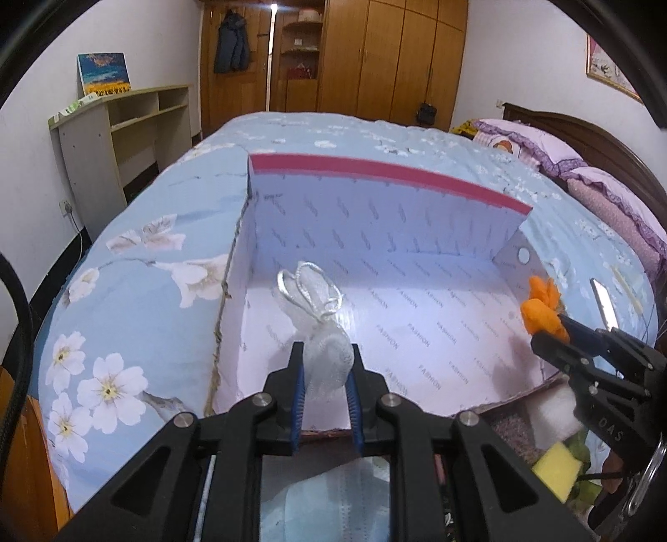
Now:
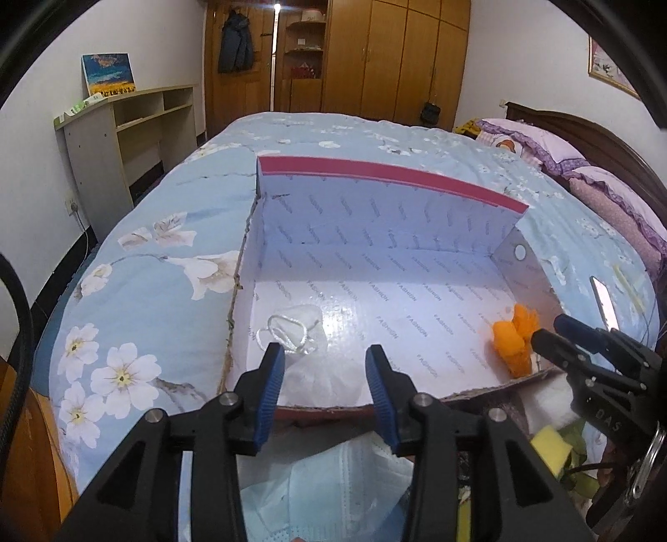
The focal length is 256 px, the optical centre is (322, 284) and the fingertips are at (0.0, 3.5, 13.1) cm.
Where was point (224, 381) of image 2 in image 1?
[212, 399]
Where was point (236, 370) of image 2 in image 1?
[225, 387]
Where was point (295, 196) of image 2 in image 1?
[289, 196]
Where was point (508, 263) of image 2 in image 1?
[511, 267]
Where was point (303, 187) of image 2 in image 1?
[297, 187]
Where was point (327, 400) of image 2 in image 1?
[324, 421]
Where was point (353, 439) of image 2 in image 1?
[352, 462]
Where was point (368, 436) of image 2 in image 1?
[368, 458]
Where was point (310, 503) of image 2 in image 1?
[307, 528]
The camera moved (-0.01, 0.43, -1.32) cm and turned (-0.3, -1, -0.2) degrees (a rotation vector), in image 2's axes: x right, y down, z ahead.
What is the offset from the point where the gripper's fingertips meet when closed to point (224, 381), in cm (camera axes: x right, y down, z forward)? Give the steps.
Same point in image 1: (212, 399)
Lens distortion: too large to triangulate
Depth by eye ≈ 11.2 cm
Right of the camera ≈ -4.8 cm
Down from the camera ≈ 4.7 cm
Offset = (right, down, depth) - fingertips = (-4.8, 4.7, 11.2) - (0.0, 3.5, 13.1) = (-4.8, 1.2, -1.9) cm
Between the fingers? maybe
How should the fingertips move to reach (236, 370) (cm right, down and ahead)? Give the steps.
Same point in image 1: (225, 387)
Lens distortion: too large to triangulate
Depth by eye ≈ 12.9 cm
Right of the camera ≈ -4.7 cm
Down from the camera ≈ 4.7 cm
Offset = (right, down, depth) - fingertips = (-4.7, 4.7, 12.9) - (0.0, 3.5, 13.1) = (-4.7, 1.2, -0.2) cm
Between the fingers? maybe
